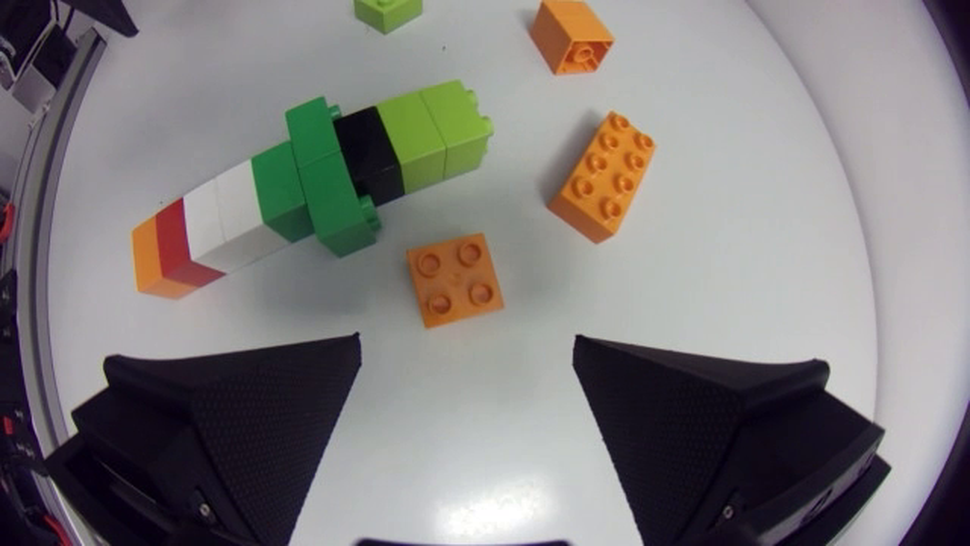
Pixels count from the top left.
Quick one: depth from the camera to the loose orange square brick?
approximately 13.0 cm
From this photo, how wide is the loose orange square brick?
approximately 3.2 cm
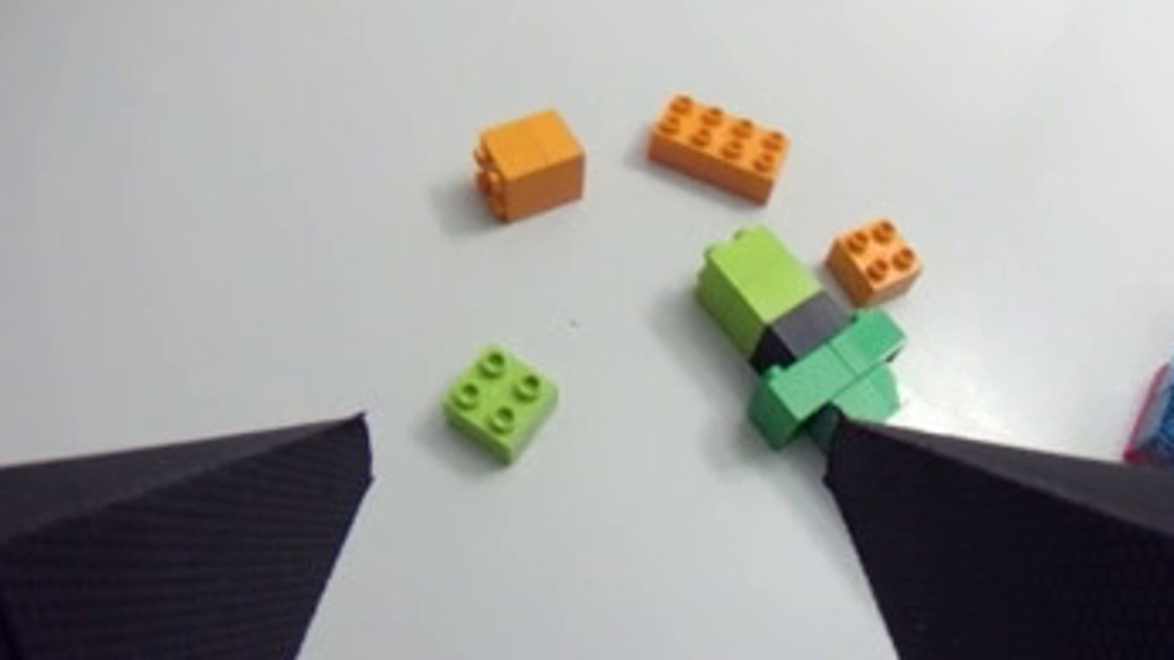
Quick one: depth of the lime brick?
approximately 27.4 cm
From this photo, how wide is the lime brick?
approximately 3.3 cm
